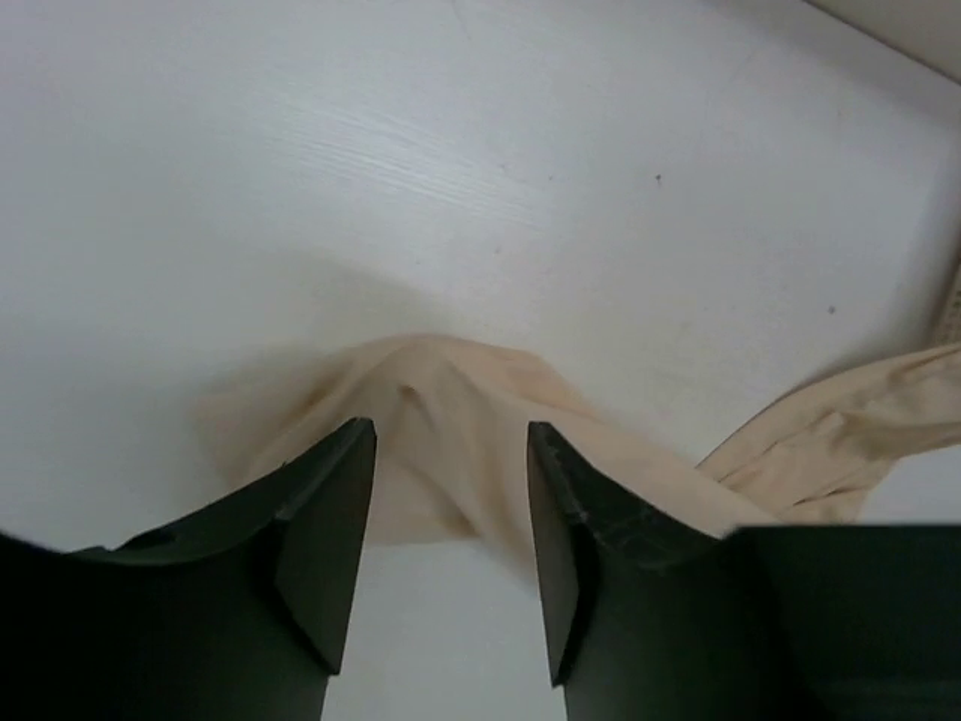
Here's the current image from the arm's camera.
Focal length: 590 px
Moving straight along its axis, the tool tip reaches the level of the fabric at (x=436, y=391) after 17.7 centimeters.
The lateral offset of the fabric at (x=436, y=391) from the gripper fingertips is 2.0 centimeters left.
